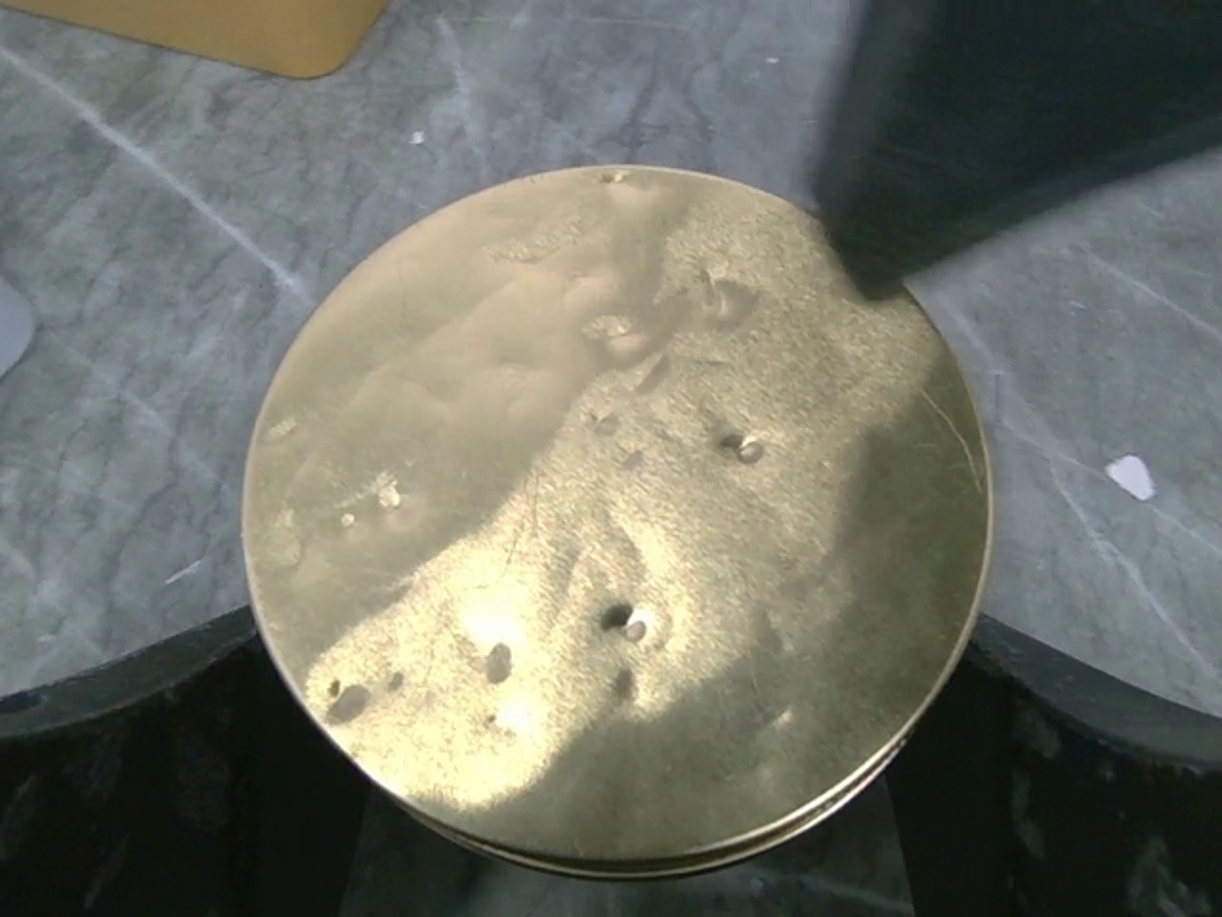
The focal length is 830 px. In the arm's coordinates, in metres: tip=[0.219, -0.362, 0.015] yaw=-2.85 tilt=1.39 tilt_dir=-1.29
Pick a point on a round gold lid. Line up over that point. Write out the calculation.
Round gold lid: pixel (617, 516)
Where the gripper would land: (636, 560)
Gap right in the image ≈ -0.002 m
Gap up in the image ≈ -0.020 m, after correcting for the viewing angle (in raw pixels, the point is above the landing spot)
Image right, in the arm's axes = (cos(yaw), sin(yaw)) = (cos(-2.85), sin(-2.85)) = (-0.958, -0.287)
Image up, in the arm's axes = (-sin(yaw), cos(yaw)) = (0.287, -0.958)
Move = gap right × image right + gap up × image up = -0.002 × (-0.958, -0.287) + (-0.020) × (0.287, -0.958) = (-0.004, 0.020) m
New position = tip + move = (0.219, -0.362) + (-0.004, 0.020) = (0.215, -0.342) m
Distance to move = √((-0.004)² + 0.020²) = 0.02040 m
Lined up already (within 0.02 m)? 0.02040 ≥ 0.02, so no
